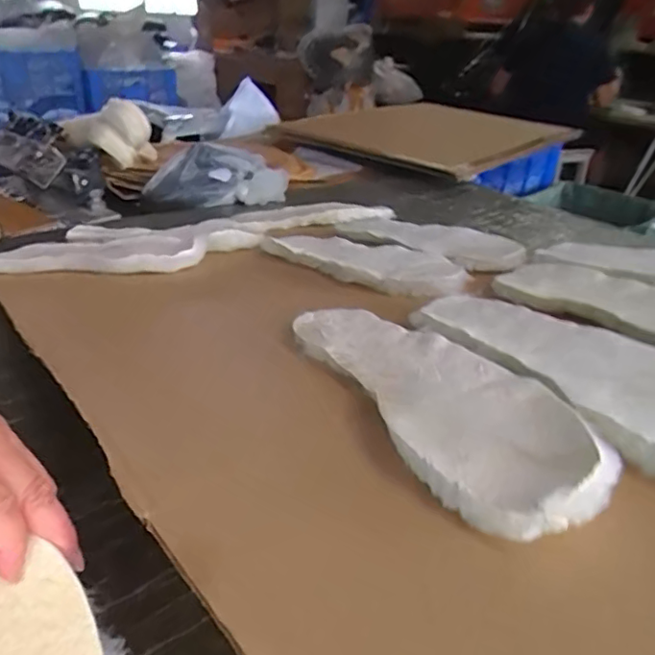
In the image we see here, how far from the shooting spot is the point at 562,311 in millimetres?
450

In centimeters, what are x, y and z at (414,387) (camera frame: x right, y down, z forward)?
(5.4, 3.7, 35.2)

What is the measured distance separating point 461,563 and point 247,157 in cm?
90.3

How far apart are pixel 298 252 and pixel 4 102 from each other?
238.1cm

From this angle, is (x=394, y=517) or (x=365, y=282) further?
(x=365, y=282)

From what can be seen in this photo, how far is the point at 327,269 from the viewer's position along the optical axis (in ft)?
2.08

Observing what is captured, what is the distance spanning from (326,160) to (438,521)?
1287 millimetres

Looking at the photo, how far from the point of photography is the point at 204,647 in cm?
32.9

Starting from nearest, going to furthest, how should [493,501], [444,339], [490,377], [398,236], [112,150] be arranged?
[493,501], [490,377], [444,339], [398,236], [112,150]

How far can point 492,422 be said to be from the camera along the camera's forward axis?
310 millimetres

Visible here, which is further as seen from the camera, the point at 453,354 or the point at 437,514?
the point at 453,354

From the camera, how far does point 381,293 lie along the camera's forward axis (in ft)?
1.84

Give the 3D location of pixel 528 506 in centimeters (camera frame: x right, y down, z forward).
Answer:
(8.5, 7.5, 24.0)

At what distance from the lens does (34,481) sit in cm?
28.7

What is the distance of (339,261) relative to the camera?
0.62m

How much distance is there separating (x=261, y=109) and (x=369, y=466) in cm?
161.7

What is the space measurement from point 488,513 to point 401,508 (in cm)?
4.4

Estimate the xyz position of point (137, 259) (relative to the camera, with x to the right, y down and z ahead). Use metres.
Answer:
(-0.219, -0.078, 0.658)

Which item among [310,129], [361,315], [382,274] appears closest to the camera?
[361,315]

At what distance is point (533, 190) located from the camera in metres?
1.70

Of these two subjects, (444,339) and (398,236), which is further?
(398,236)

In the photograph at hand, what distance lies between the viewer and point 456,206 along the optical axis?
1.12 metres

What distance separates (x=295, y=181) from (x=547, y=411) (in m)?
0.98
